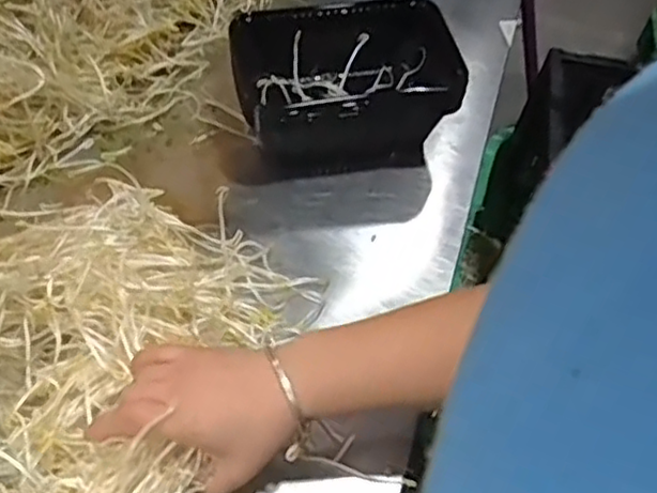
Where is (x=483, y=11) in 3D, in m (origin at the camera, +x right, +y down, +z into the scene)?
(0.161, -0.246, 0.781)

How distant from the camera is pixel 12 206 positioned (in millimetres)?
586

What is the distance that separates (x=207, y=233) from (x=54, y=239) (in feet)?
0.40

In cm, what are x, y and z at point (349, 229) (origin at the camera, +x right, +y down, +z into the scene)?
(1.7, -1.4, 60.6)

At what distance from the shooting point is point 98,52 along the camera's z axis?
2.123ft

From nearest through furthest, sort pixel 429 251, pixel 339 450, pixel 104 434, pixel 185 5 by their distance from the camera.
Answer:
pixel 104 434 → pixel 339 450 → pixel 429 251 → pixel 185 5

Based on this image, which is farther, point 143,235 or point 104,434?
point 143,235

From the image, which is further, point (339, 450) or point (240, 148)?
point (240, 148)

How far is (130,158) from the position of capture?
62.0 cm

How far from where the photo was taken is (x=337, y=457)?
0.50 m

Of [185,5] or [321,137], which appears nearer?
[321,137]

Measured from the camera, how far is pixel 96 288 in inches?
19.43

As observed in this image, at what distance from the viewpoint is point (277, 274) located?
22.29 inches

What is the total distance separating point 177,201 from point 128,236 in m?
0.08

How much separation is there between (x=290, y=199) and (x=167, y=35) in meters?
0.22

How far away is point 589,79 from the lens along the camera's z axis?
2.834ft

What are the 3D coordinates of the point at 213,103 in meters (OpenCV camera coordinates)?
(-0.106, -0.131, 0.664)

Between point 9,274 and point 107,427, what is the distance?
153mm

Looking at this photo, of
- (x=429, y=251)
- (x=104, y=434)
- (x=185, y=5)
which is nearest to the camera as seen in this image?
(x=104, y=434)

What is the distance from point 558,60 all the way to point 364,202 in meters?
0.38

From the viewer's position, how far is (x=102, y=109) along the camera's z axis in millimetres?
621

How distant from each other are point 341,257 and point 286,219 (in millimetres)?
58

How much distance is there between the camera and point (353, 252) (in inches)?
23.25
